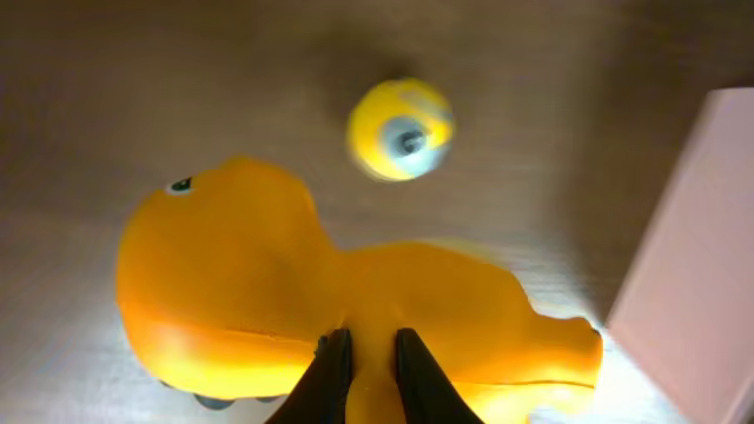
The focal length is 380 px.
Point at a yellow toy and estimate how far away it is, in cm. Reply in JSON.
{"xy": [402, 117], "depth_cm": 19.9}
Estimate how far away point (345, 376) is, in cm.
7.5
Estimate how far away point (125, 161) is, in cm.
26.9
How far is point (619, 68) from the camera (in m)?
0.241
